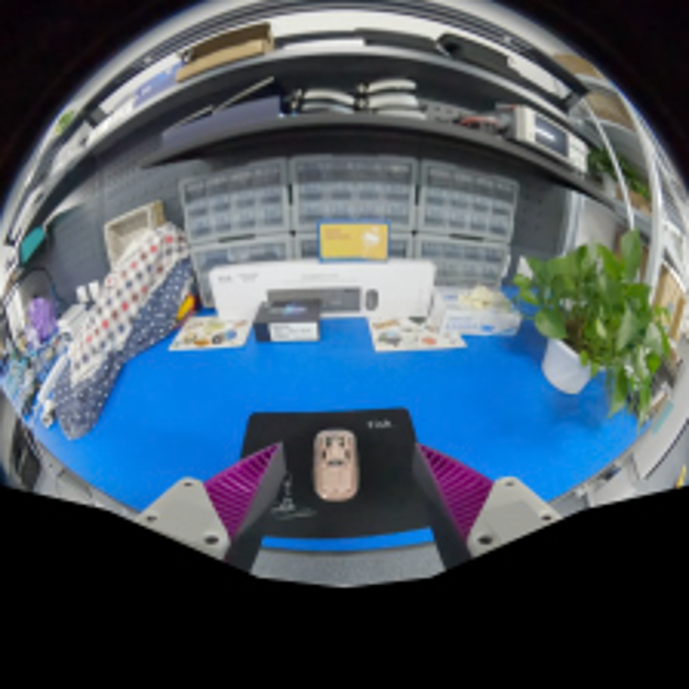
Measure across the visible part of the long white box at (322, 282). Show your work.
Actual size: about 12.7 cm
Endpoints: (322, 261), (323, 314)
Size in the image = sqrt((323 - 322)^2 + (314 - 261)^2) = 53 px
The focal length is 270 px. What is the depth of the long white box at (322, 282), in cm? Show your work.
Depth = focal length * actual size / size in the image = 270 * 12.7 / 53 = 64.7 cm
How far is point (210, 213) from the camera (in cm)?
55.6
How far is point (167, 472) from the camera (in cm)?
31.3
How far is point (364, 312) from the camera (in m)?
0.653
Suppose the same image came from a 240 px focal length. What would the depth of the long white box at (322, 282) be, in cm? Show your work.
Depth = focal length * actual size / size in the image = 240 * 12.7 / 53 = 57.5 cm
